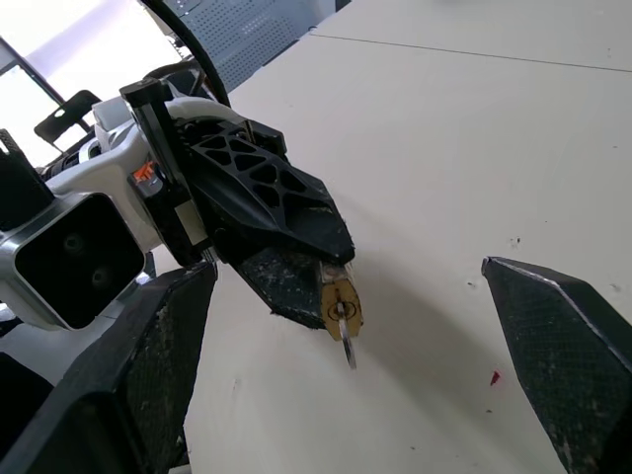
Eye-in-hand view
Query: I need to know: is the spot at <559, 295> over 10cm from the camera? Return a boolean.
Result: false
